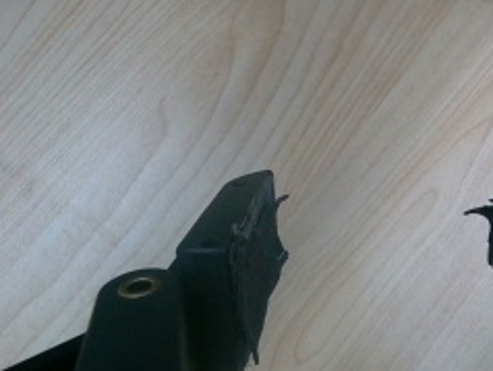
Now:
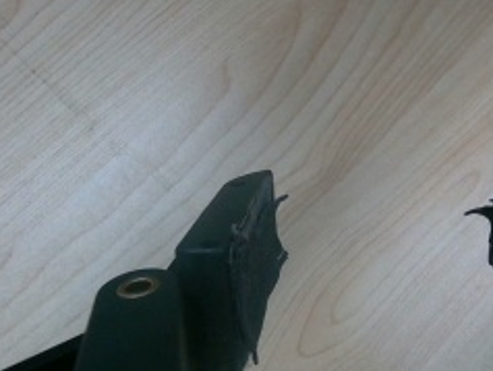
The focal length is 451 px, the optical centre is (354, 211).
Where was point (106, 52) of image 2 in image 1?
[36, 107]
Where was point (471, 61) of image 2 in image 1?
[418, 72]
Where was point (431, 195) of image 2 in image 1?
[389, 219]
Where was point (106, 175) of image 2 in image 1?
[50, 236]
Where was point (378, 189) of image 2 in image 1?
[332, 219]
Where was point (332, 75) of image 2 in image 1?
[274, 104]
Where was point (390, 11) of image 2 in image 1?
[328, 29]
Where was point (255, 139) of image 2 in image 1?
[200, 182]
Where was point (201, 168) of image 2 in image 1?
[148, 218]
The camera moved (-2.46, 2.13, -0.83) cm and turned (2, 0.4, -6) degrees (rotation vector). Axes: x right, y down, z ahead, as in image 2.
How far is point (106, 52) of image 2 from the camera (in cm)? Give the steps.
Match in image 1: (36, 107)
Lens distortion: small
Corrected for the turn = (36, 107) rotated by (-2, -0.4, 6) degrees = (46, 90)
Disparity in x = 46 - 106 = -60 px
Pixels from centre = 46 - 354 = -308 px
Depth = (focal length × move right - pixels from centre × move ahead) / disparity = (451 × (-2.46) - (-308) × (-0.83)) / (-60) = (-1109.46 - 255.64) / (-60) = -1365.1 / (-60) = 22.8 cm
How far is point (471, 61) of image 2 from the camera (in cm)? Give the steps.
Match in image 1: (418, 72)
Lens distortion: small
Corrected for the turn = (418, 72) rotated by (-2, -0.4, 6) degrees = (427, 96)
Disparity in x = 427 - 471 = -44 px
Pixels from centre = 427 - 354 = 73 px
Depth = (focal length × move right - pixels from centre × move ahead) / disparity = (451 × (-2.46) - 73 × (-0.83)) / (-44) = (-1109.46 - (-60.59)) / (-44) = -1048.87 / (-44) = 23.8 cm
